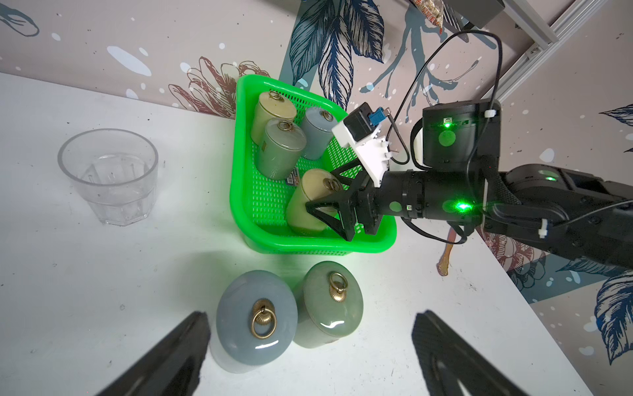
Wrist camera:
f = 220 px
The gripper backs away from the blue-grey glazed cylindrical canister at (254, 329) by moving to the right.
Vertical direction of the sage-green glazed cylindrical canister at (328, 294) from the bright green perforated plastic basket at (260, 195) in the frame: down
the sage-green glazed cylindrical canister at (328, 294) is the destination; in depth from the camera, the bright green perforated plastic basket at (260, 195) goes closer
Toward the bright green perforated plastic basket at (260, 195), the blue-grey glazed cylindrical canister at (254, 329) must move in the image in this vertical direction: up.
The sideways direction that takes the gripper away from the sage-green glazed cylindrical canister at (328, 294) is left.
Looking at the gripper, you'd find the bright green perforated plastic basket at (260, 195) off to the left in this shot.
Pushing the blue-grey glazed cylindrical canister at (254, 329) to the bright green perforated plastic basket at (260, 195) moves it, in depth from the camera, farther
